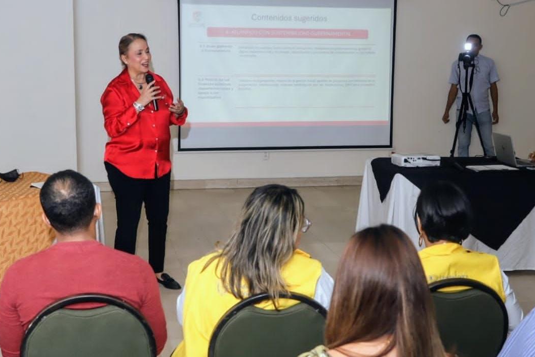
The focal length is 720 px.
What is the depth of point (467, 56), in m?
6.992
